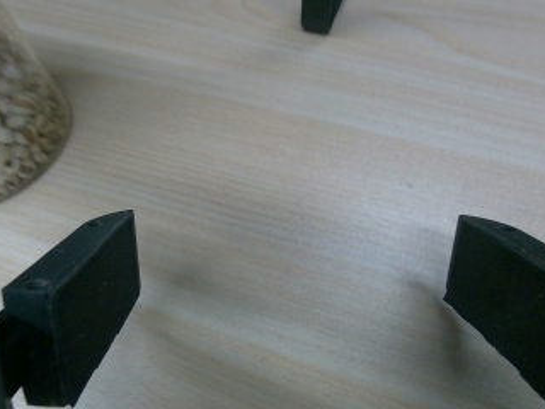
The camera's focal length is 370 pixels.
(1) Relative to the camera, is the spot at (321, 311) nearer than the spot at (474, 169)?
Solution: yes
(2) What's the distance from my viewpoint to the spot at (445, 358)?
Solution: around 9.8cm
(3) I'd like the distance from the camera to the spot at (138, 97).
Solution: around 14.3cm
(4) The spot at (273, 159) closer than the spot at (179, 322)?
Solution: no
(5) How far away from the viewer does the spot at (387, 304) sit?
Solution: around 10.4cm
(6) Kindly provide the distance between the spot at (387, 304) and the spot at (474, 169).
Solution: around 5.7cm
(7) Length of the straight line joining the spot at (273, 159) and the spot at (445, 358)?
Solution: around 7.8cm
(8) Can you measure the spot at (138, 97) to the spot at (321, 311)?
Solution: around 10.5cm
